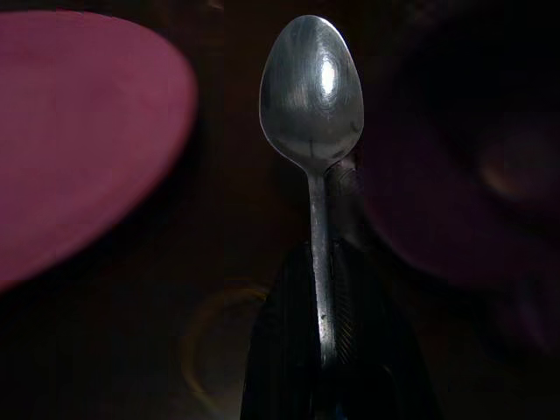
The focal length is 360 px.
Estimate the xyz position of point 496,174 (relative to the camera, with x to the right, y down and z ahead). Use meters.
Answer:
(0.086, -0.013, 0.141)

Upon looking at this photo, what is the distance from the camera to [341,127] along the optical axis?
116 mm

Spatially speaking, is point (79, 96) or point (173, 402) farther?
point (79, 96)

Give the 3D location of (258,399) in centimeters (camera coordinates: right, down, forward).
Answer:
(-0.4, 3.4, 6.2)

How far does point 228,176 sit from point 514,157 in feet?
0.393

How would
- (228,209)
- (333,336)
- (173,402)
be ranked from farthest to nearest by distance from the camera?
(228,209) → (173,402) → (333,336)

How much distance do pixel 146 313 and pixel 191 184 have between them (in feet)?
0.203

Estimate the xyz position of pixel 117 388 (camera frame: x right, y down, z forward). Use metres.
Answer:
(-0.053, 0.059, 0.115)

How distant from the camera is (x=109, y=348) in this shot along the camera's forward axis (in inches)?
4.75

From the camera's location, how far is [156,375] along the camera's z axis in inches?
4.58

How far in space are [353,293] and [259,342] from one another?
24 millimetres

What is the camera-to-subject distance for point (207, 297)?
13.0cm

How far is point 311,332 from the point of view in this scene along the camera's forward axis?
2.83 inches

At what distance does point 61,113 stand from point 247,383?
7.44 inches

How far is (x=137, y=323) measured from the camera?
0.125m

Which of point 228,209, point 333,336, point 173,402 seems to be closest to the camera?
point 333,336

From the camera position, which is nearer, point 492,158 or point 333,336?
point 333,336

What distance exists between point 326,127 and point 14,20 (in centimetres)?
23.5

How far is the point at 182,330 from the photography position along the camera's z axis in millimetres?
124

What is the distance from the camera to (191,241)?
0.476 feet

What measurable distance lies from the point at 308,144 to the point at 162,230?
0.240 ft

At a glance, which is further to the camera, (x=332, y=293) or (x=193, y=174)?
(x=193, y=174)

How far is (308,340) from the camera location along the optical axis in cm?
7.0
